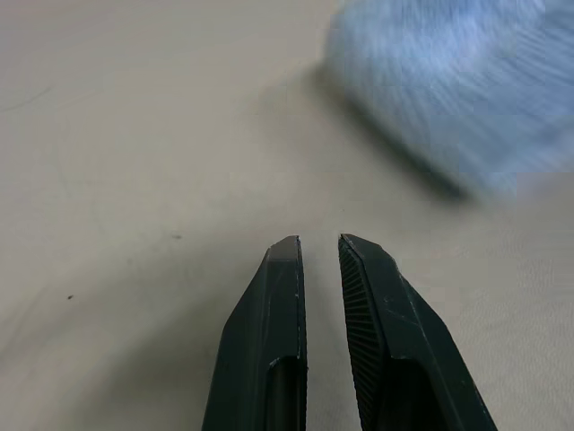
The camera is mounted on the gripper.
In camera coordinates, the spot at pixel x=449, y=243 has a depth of 0.12 m.
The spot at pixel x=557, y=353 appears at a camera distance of 0.10 m.
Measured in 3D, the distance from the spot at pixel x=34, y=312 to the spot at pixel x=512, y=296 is 0.16 m.
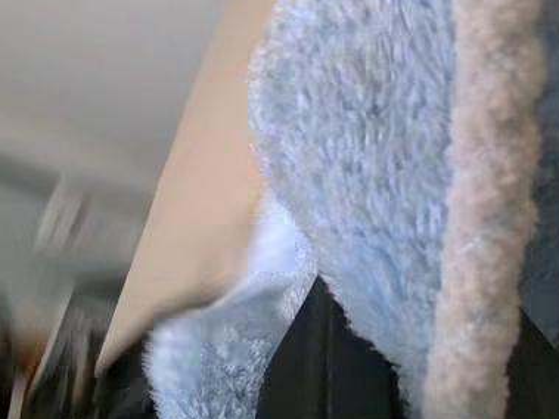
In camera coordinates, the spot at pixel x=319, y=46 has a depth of 0.07 m.
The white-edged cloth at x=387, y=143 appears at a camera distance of 0.06 m.
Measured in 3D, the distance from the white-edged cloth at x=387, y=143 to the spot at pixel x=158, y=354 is 0.05 m.
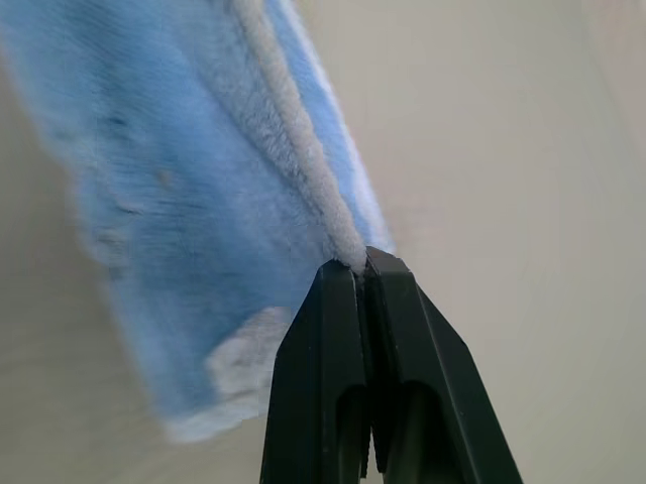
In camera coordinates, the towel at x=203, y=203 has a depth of 0.12 m.
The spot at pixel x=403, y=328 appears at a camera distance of 0.06 m.
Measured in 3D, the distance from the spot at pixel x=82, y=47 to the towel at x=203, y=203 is 0.06 m.
